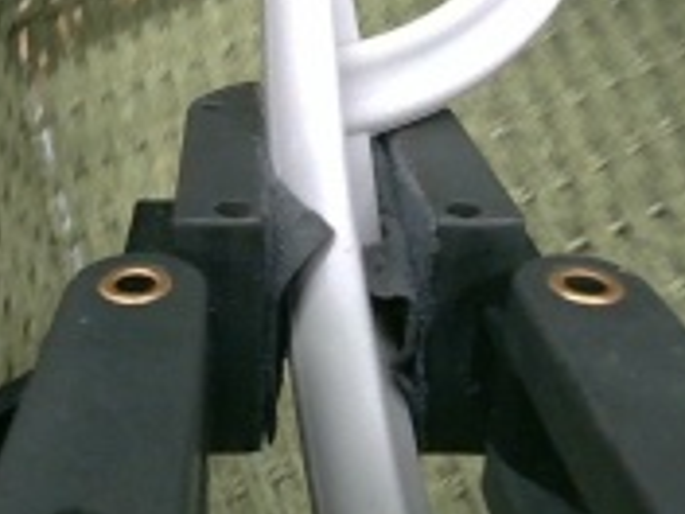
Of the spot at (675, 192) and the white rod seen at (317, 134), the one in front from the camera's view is the white rod seen at (317, 134).
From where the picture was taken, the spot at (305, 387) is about 4in away.
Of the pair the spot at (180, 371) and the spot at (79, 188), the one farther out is the spot at (79, 188).
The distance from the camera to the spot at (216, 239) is 3in.
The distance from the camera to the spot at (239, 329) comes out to 3in.
